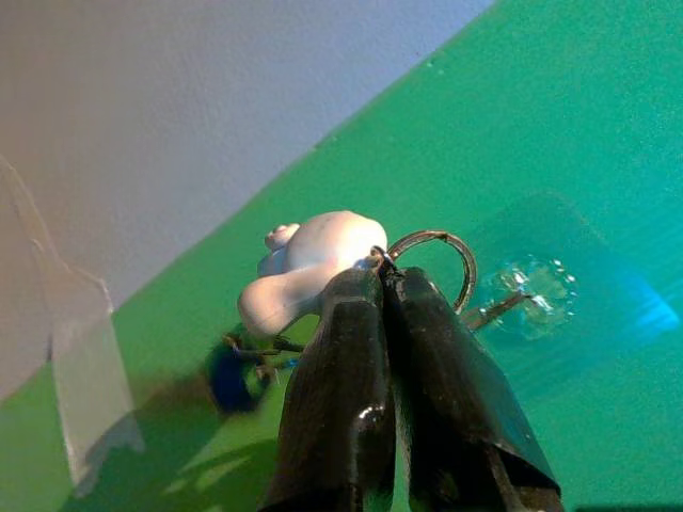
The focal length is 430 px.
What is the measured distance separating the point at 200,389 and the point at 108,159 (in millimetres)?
148

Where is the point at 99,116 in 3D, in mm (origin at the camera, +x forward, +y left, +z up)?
(255, 143, 79)

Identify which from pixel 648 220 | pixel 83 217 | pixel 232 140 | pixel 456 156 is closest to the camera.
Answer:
pixel 648 220

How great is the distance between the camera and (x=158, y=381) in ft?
0.593

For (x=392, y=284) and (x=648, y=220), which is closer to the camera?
(x=392, y=284)

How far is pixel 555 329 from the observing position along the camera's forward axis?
0.124 meters

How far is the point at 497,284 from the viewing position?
0.132 m

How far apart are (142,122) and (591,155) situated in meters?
0.217

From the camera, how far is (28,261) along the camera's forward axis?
24.8 cm

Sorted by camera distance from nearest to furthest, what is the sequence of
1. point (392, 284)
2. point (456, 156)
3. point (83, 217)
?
point (392, 284) < point (456, 156) < point (83, 217)

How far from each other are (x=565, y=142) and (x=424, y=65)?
0.204ft

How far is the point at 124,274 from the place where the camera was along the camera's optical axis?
0.211m

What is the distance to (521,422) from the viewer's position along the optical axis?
0.207 feet

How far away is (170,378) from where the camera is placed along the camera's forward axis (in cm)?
17.8

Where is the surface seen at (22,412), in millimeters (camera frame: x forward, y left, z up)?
(214, 158, -80)

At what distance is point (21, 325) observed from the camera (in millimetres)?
236

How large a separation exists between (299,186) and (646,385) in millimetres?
132

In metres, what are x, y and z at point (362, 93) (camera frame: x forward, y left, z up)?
(0.177, -0.009, 0.065)

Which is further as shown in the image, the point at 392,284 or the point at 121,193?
the point at 121,193

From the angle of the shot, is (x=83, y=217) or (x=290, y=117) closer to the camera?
(x=290, y=117)

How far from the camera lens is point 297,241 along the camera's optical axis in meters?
0.114

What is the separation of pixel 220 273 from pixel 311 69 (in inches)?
3.90

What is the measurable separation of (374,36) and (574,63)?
0.267 feet
